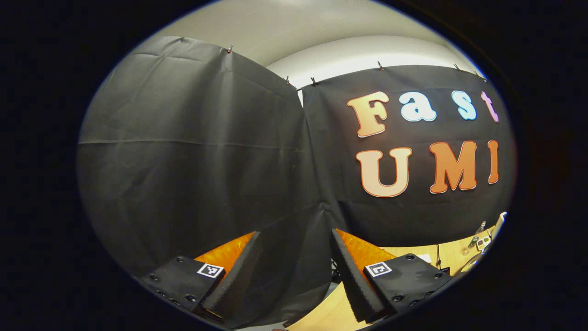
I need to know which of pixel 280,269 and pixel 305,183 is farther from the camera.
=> pixel 305,183
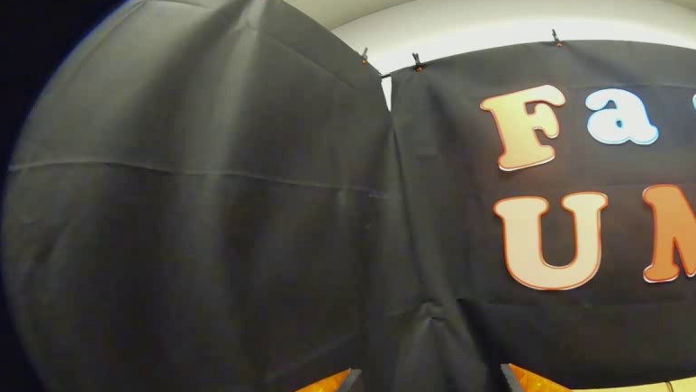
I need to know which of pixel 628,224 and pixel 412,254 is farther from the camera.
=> pixel 412,254
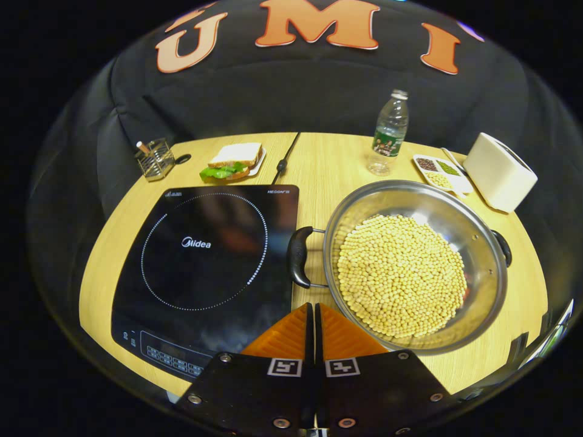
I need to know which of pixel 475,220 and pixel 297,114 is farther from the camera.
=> pixel 297,114
